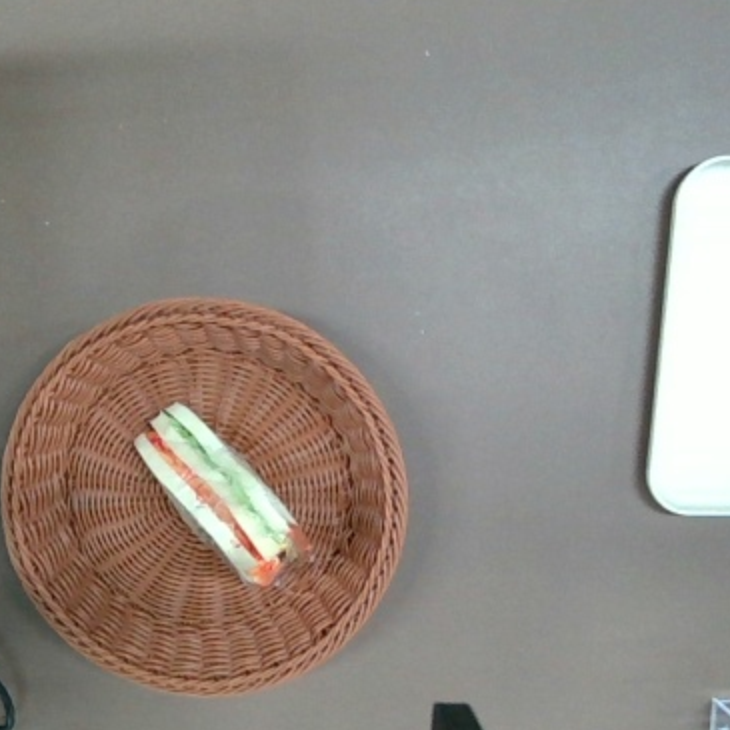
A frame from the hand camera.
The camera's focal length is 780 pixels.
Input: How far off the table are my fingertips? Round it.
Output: 45 centimetres
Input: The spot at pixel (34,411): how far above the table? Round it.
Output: 6 centimetres
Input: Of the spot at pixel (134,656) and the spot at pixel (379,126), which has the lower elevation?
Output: The spot at pixel (379,126)
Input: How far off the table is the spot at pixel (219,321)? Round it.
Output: 6 centimetres
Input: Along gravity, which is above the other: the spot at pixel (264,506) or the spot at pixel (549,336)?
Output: The spot at pixel (264,506)
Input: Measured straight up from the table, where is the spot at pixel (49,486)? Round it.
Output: 3 centimetres
